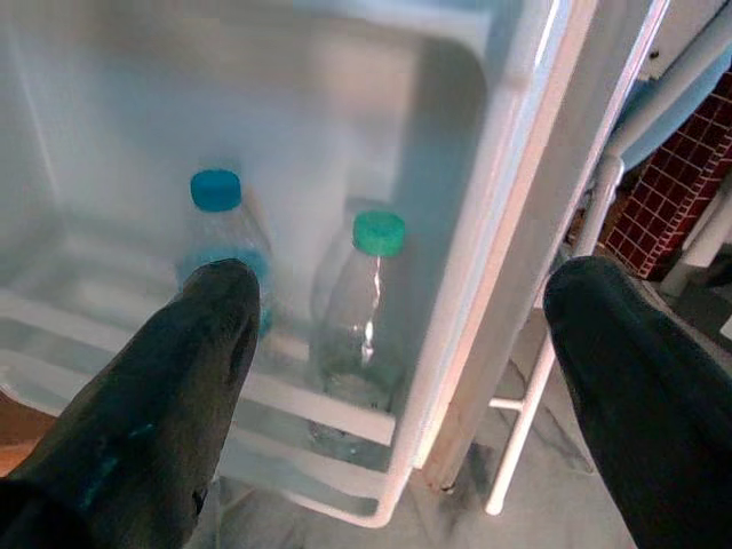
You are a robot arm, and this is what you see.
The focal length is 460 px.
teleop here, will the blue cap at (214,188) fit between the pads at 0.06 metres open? Yes
